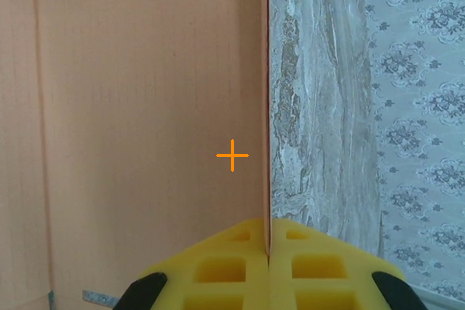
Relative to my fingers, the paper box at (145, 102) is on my left.
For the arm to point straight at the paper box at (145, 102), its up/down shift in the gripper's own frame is 0.3 in up.
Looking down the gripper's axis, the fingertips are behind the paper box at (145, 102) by 2.9 in.
